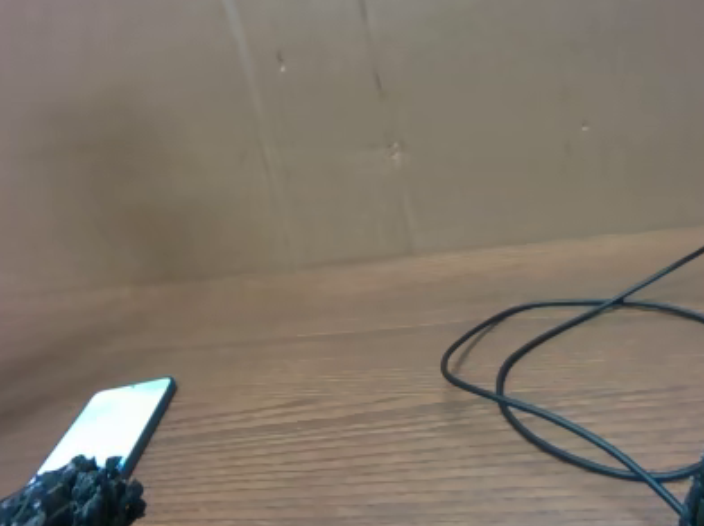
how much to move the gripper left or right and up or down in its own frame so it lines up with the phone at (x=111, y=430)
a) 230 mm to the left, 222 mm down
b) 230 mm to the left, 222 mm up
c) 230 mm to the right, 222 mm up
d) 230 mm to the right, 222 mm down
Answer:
a)
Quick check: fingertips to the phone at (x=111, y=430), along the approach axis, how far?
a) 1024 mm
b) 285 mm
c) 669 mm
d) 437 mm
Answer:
b)
